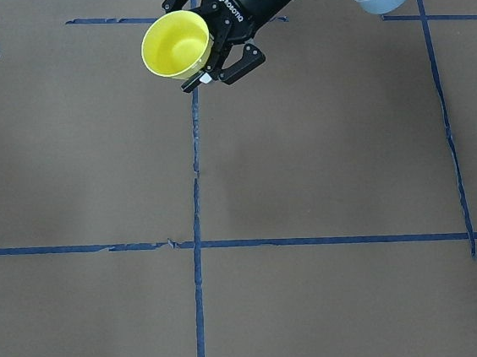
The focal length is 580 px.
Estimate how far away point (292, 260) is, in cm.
83.0
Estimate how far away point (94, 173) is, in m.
0.87
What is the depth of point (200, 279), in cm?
81.2
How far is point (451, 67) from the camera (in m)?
0.98
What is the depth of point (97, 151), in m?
0.89
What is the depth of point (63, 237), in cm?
83.1
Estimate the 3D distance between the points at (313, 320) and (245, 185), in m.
0.22
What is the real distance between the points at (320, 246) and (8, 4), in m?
0.66
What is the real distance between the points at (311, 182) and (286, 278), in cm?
15.5
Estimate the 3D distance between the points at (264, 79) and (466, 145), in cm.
33.8
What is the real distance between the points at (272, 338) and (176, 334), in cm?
13.0
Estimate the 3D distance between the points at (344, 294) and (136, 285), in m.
0.29
